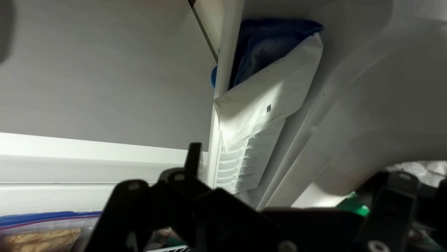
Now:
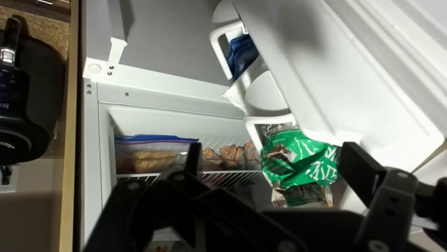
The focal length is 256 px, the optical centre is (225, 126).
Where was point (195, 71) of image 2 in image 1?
[93, 127]
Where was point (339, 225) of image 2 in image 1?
on the gripper
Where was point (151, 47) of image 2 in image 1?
[24, 95]
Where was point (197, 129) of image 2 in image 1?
[103, 201]
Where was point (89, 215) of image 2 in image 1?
out of view
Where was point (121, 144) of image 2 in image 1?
out of view
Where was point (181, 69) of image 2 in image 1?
[68, 125]
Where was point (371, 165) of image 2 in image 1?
on the gripper
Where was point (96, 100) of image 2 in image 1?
out of view
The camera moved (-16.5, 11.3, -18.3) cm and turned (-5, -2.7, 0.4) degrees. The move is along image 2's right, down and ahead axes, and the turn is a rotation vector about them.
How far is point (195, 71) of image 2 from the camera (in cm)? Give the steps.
In image 1: (93, 127)
Lens distortion: small
Corrected for the turn = (93, 127) rotated by (5, 2.7, -0.4) degrees = (107, 106)
Disparity in x = 107 − 195 = -88 px
Pixels from centre = 107 − 225 = -118 px
Depth = (focal length × move right − pixels from centre × move ahead) / disparity = (256 × (-16.5) − (-118) × (-18.3)) / (-88) = (-4224 − 2159.4) / (-88) = -6383.4 / (-88) = 72.5 cm
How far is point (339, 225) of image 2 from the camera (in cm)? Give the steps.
In image 1: it moves with the camera, so can't triangulate
Depth by eye ≈ 8.8 cm
